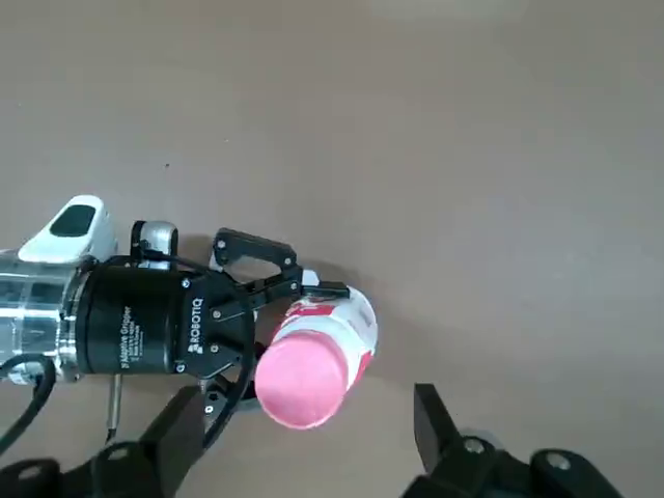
Measured from the fingertips, the pink cap is 1.3 in away.
